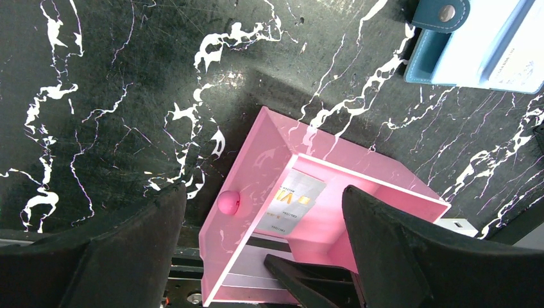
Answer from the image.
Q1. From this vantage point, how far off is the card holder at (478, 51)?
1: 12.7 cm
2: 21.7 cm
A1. 2

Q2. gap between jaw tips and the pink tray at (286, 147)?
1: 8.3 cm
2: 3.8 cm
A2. 2

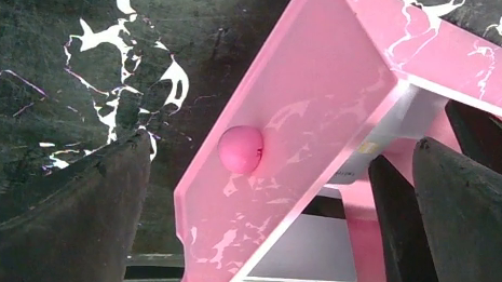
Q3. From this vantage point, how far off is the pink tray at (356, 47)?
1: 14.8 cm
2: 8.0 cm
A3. 1

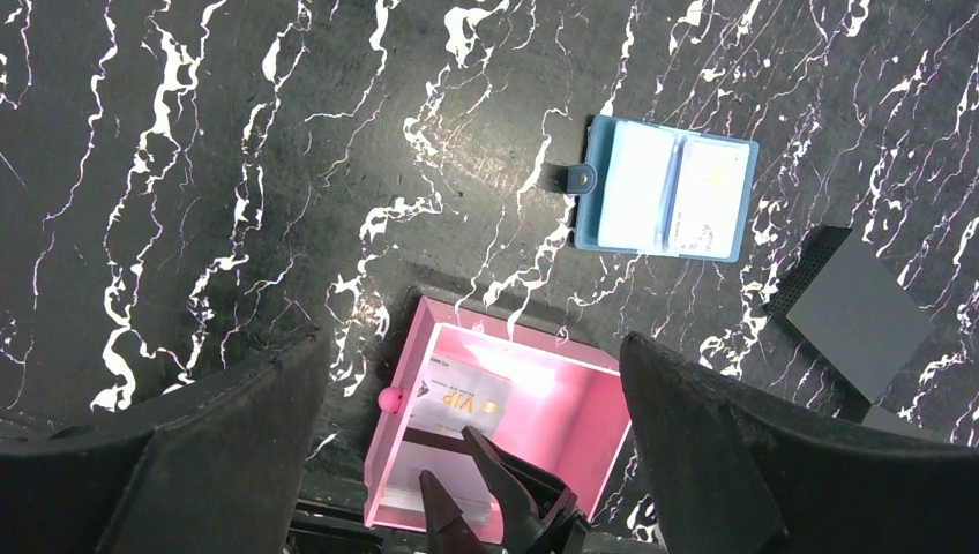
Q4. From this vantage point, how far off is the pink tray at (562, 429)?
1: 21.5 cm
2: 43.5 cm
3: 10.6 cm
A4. 2

